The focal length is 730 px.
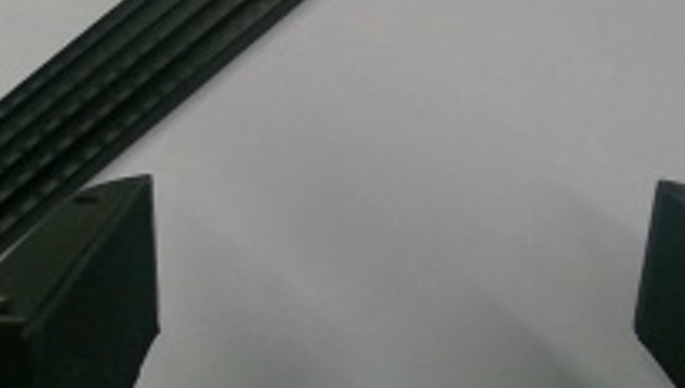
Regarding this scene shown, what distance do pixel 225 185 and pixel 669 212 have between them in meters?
0.079

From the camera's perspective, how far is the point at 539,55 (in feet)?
0.492

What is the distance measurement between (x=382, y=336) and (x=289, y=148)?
0.041 metres

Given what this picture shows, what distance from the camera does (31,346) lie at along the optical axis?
0.064 metres

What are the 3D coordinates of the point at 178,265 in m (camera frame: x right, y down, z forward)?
(-0.030, 0.013, 0.131)

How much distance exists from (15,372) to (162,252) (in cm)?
6.9

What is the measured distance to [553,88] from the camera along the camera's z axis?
146 millimetres

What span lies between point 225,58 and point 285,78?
14 mm

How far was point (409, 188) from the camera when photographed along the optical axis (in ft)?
0.448

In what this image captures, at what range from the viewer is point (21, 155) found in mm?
140

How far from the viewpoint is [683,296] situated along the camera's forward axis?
90 mm

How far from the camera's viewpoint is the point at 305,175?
0.456 feet

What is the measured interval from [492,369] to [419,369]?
12 mm

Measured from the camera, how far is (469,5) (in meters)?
0.157

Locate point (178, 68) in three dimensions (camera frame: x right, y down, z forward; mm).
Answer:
(-34, -26, 148)

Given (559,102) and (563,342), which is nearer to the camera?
(563,342)

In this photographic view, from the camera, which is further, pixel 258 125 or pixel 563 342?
pixel 258 125

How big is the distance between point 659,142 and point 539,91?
24mm

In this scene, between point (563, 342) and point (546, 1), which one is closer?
point (563, 342)

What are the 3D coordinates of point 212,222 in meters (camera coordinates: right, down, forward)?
(-0.024, 0.005, 0.135)

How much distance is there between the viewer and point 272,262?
0.429 feet
